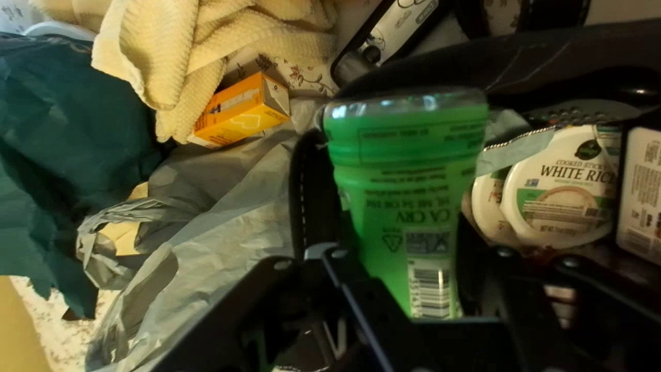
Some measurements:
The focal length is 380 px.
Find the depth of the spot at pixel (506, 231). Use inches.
16.2 inches
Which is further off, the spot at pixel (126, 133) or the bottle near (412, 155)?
the spot at pixel (126, 133)
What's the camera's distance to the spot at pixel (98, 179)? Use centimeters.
46.3 centimeters
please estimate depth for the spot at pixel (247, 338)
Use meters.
0.090 meters
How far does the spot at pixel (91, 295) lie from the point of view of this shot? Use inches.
16.6 inches
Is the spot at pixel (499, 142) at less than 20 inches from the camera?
yes
